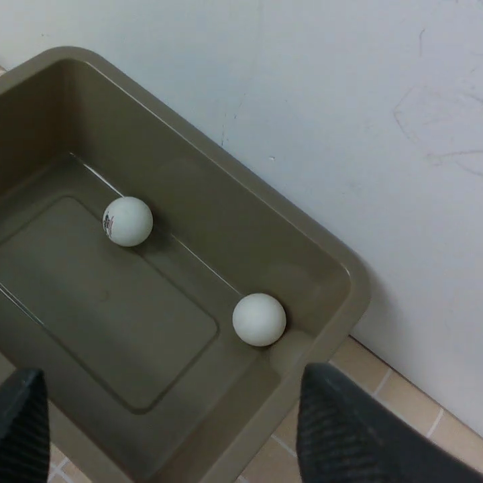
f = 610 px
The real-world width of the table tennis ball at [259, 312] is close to 39 mm.
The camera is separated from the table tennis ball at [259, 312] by 451 mm.
